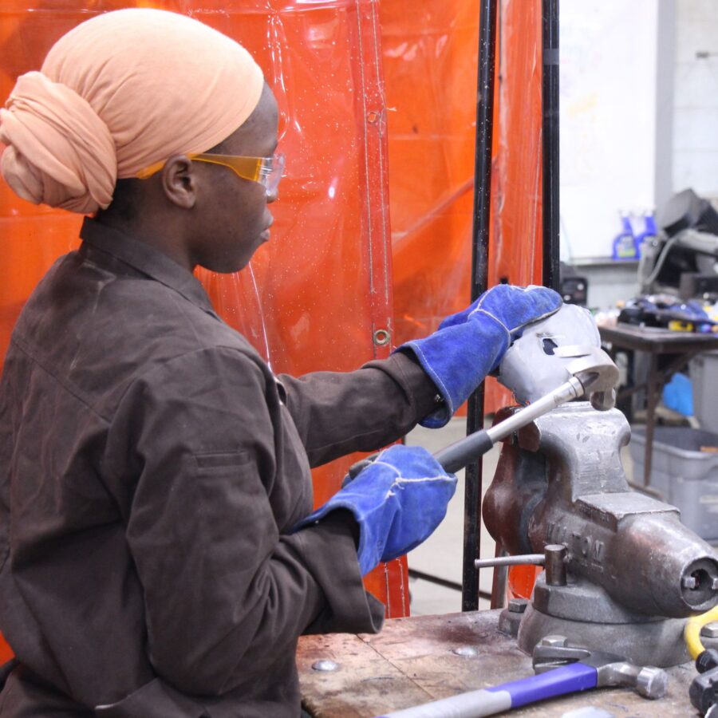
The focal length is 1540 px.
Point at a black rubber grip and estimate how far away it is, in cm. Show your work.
Location: (463, 451)
Opposite edges: (440, 463), (489, 438)
Size in the image = √((489 − 440)² + (463 − 438)²) = 55 px
Real size ≈ 6.5 cm
Depth = focal length × real size ÷ size in the image = 1540 × 6.5 ÷ 55 = 182.0 cm
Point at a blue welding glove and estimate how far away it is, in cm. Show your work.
Location: (393, 502)
Opposite edges: (293, 530), (441, 467)
Size in the image = √((441 − 293)² + (530 − 467)²) = 161 px
Real size ≈ 17.7 cm
Depth = focal length × real size ÷ size in the image = 1540 × 17.7 ÷ 161 = 169.3 cm
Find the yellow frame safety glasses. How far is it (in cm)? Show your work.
Location: (238, 166)
Opposite edges: (137, 172), (282, 171)
Size in the image = √((282 − 137)² + (172 − 171)²) = 145 px
Real size ≈ 15.6 cm
Depth = focal length × real size ÷ size in the image = 1540 × 15.6 ÷ 145 = 165.7 cm
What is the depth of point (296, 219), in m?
2.480
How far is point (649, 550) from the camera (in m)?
1.777
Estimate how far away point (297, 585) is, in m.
1.588
